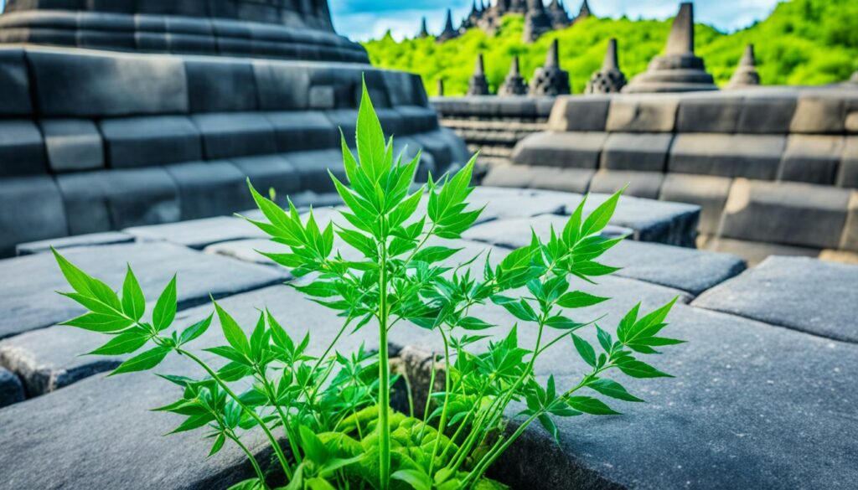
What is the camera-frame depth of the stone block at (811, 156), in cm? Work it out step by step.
Opposite edges: (781, 159), (840, 159)
Physical size parallel to the image plane ~ 29.7 cm
Size in pixels = 840 - 781 = 59 px
Focal length ~ 560 px
Distance = focal length * physical size / size in pixels = 560 * 29.7 / 59 = 281.9 cm
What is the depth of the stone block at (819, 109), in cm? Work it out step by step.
Opposite edges: (794, 112), (857, 112)
Physical size parallel to the image plane ~ 32.7 cm
Size in pixels = 857 - 794 = 63 px
Distance = focal length * physical size / size in pixels = 560 * 32.7 / 63 = 290.7 cm
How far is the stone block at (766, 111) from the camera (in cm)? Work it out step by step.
Opposite edges: (740, 112), (794, 113)
Physical size parallel to the image plane ~ 29.5 cm
Size in pixels = sqrt((794 - 740)**2 + (113 - 112)**2) = 54 px
Distance = focal length * physical size / size in pixels = 560 * 29.5 / 54 = 305.9 cm
